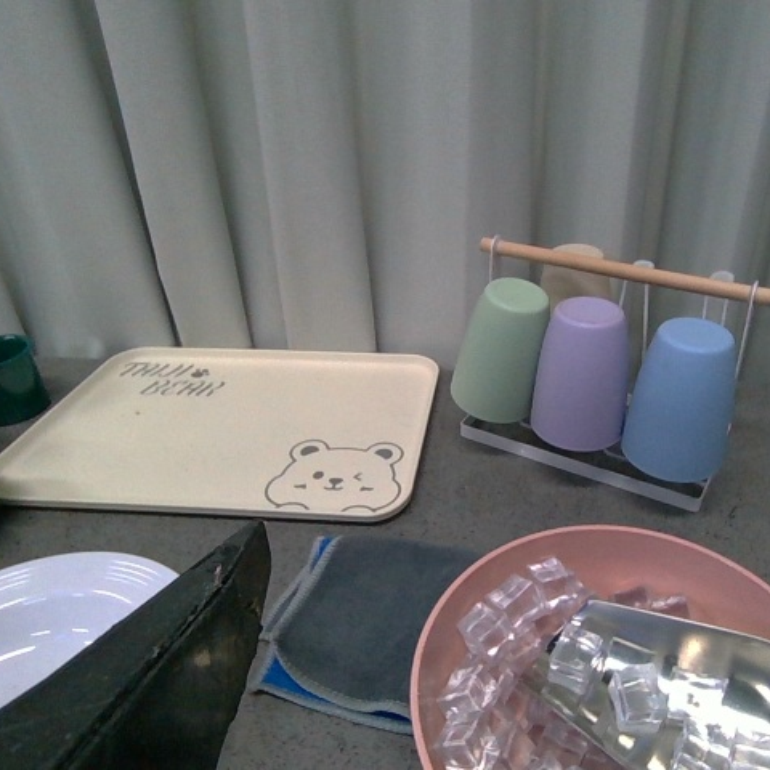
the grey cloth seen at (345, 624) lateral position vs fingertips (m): left 0.087
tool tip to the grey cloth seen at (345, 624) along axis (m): 0.208
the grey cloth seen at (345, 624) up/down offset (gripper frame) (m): down 0.270
